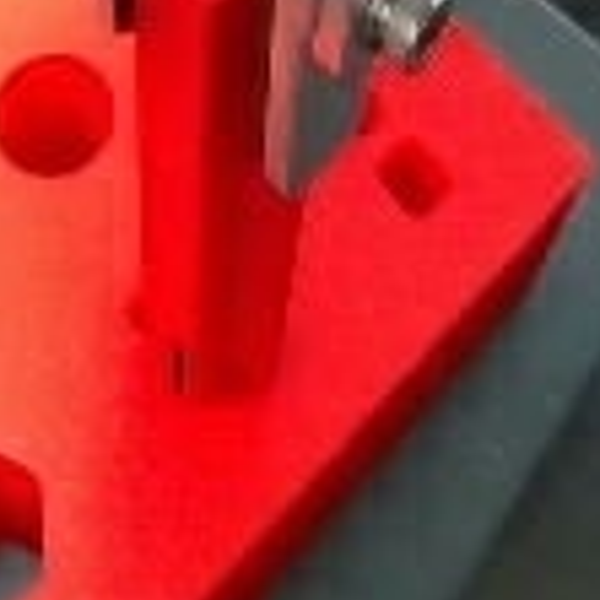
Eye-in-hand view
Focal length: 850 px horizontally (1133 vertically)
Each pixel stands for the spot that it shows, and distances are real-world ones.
Quick check: how far is the spot at <559, 40> from the spot at <494, 245>? No need to be exact.
Answer:
5 inches
Quick check: how far is the spot at <586, 343> from the spot at <181, 148>? No need to be exact.
Answer:
7 inches
Quick check: how far is the spot at <224, 408> from the spot at <316, 240>? No need to be exact.
Answer:
2 inches
The spot at <586, 343> is how far from the camera? No need to be exact.
Answer:
11 inches
For this image, determine the depth of the spot at <559, 40>. No need to be exact.
Answer:
14 inches
The spot at <181, 148> or the spot at <262, 435>: which one is farther away from the camera?
Answer:
the spot at <262, 435>
How far is the spot at <316, 240> from where the picture was taken? No need to be exact.
Answer:
9 inches
Relative to the camera, is the spot at <224, 408> nearer than the spot at <494, 245>? Write 1 for yes and 0 for no.
Answer:
1
